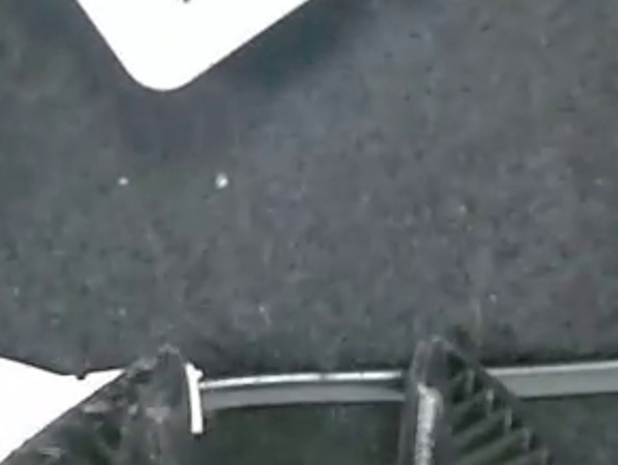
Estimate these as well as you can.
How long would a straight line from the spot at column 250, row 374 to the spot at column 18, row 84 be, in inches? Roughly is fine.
About 2 inches
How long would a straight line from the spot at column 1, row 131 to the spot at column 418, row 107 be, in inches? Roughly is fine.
About 2 inches
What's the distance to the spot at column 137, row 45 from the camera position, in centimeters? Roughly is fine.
About 11 centimeters
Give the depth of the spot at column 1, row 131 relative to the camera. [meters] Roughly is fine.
About 0.11 meters
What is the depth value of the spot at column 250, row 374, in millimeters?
About 123 millimeters
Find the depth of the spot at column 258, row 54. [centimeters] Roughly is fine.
About 11 centimeters
